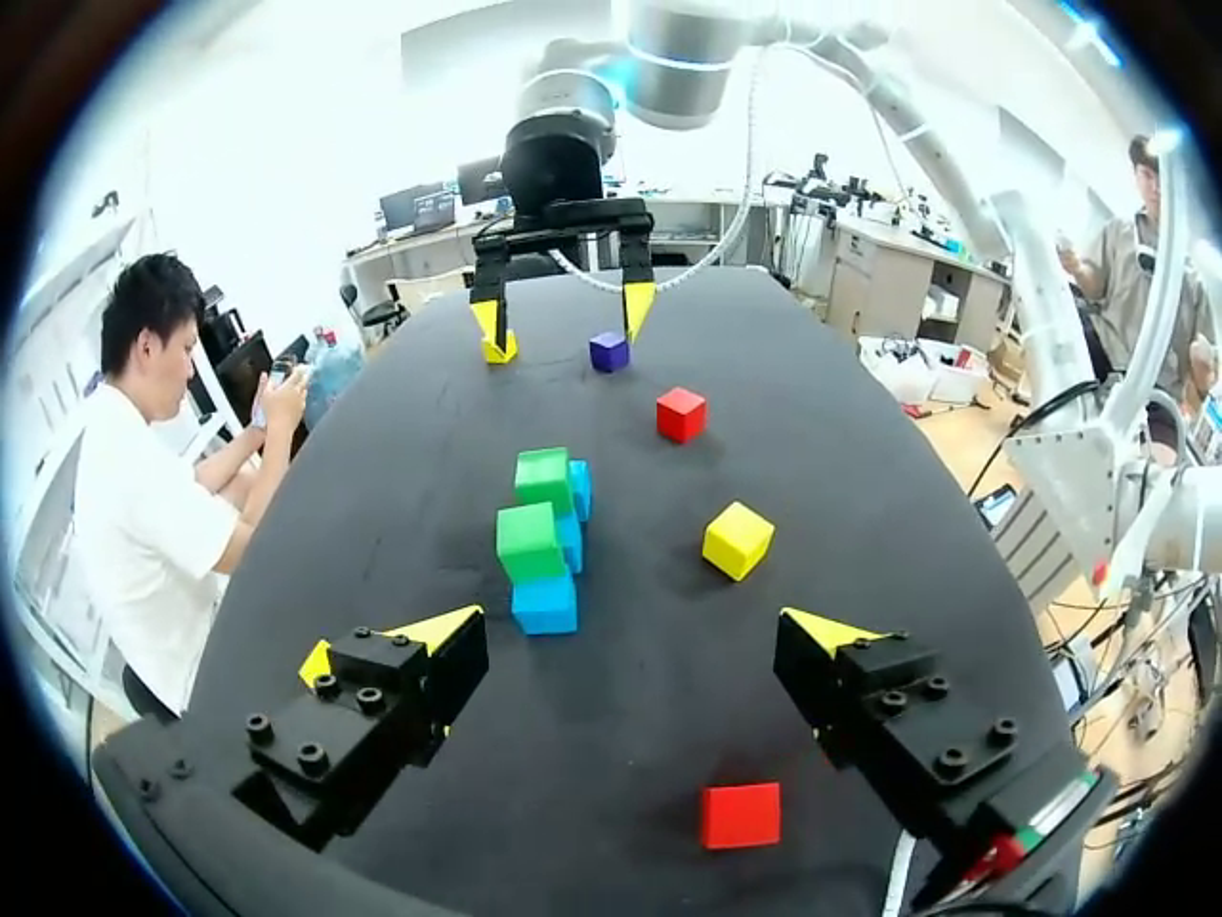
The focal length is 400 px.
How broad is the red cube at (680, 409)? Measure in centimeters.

4.0 cm.

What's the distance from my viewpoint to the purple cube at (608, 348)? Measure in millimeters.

405 mm.

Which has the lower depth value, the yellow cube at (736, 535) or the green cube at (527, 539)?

The green cube.

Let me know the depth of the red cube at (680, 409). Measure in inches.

12.5 in.

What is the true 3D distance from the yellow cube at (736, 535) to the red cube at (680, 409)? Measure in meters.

0.127 m.

